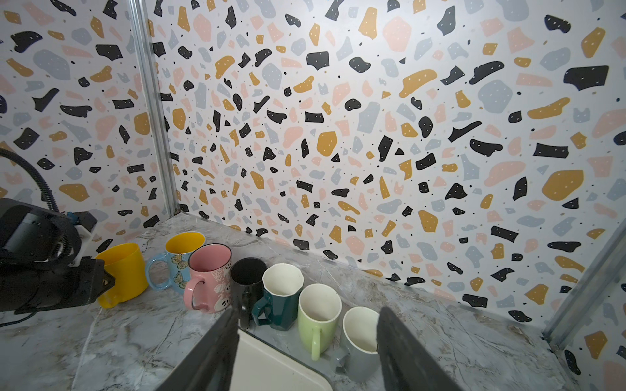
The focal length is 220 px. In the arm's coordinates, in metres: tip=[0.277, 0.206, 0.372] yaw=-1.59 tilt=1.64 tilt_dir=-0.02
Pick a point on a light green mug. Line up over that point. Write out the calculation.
Light green mug: at (320, 300)
Spot straight below the gripper: below the picture
Offset right in the picture ≈ 0.050 m
Offset up in the picture ≈ 0.269 m
Picture right, in the arm's axes = (cos(yaw), sin(yaw)) = (cos(-1.59), sin(-1.59)) = (-0.019, -1.000)
Picture up, in the arm's axes = (-sin(yaw), cos(yaw)) = (1.000, -0.019)
Move = offset right · picture right + offset up · picture up = 0.050 · (-0.019, -1.000) + 0.269 · (1.000, -0.019) = (0.268, -0.055) m
New position = tip + move = (0.277, 0.206) + (0.268, -0.055) = (0.545, 0.151) m
Distance to move = √(0.268² + (-0.055)²) = 0.274 m
Lined up before the move (within 0.02 m)? 0.274 ≥ 0.02, so no
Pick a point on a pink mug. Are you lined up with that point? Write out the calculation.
Pink mug: at (207, 289)
Spot straight below the gripper: below the picture
Offset right in the picture ≈ -0.183 m
Offset up in the picture ≈ 0.281 m
Picture right, in the arm's axes = (cos(yaw), sin(yaw)) = (cos(-1.59), sin(-1.59)) = (-0.019, -1.000)
Picture up, in the arm's axes = (-sin(yaw), cos(yaw)) = (1.000, -0.019)
Move = offset right · picture right + offset up · picture up = -0.183 · (-0.019, -1.000) + 0.281 · (1.000, -0.019) = (0.284, 0.178) m
New position = tip + move = (0.277, 0.206) + (0.284, 0.178) = (0.561, 0.384) m
Distance to move = √(0.284² + 0.178²) = 0.335 m
Lined up (within 0.02 m)? 0.335 ≥ 0.02, so no
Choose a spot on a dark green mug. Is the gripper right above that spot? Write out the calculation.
Dark green mug: at (283, 280)
Spot straight below the gripper: below the picture
Offset right in the picture ≈ -0.030 m
Offset up in the picture ≈ 0.306 m
Picture right, in the arm's axes = (cos(yaw), sin(yaw)) = (cos(-1.59), sin(-1.59)) = (-0.019, -1.000)
Picture up, in the arm's axes = (-sin(yaw), cos(yaw)) = (1.000, -0.019)
Move = offset right · picture right + offset up · picture up = -0.030 · (-0.019, -1.000) + 0.306 · (1.000, -0.019) = (0.307, 0.024) m
New position = tip + move = (0.277, 0.206) + (0.307, 0.024) = (0.584, 0.230) m
Distance to move = √(0.307² + 0.024²) = 0.308 m
Lined up (within 0.02 m)? 0.308 ≥ 0.02, so no
